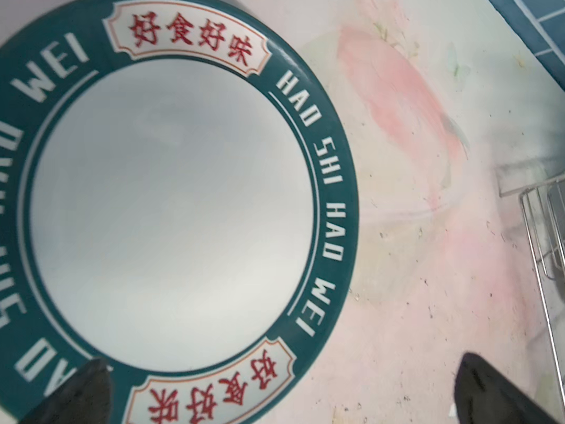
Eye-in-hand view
Tell me the along-axis distance from the gripper's tips to the flat teal-banded plate at (172, 204). Give it in cm. 8.9 cm
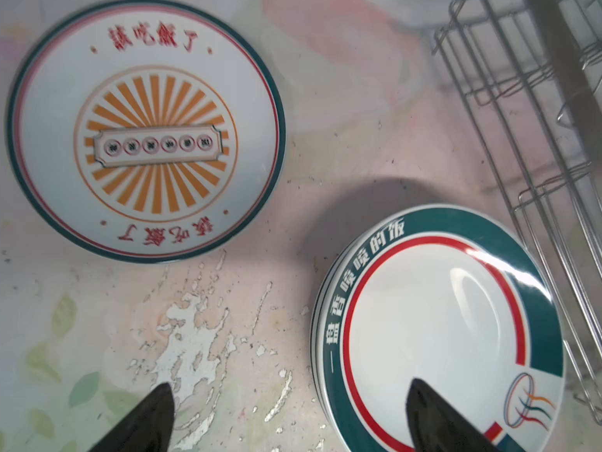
Tell me the along-axis distance from the gripper's tips to the sunburst plate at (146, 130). Give it in cm. 14.6 cm
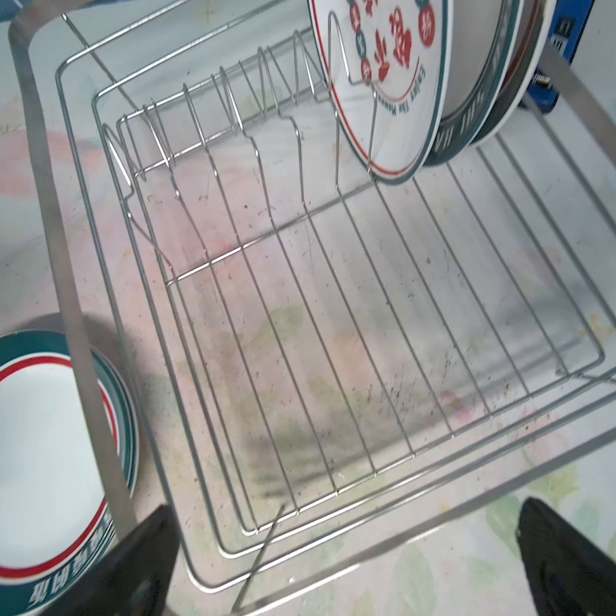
Tell me the along-axis distance from the gripper's tips to the red-character plate at (387, 80). Give it in cm. 22.5 cm
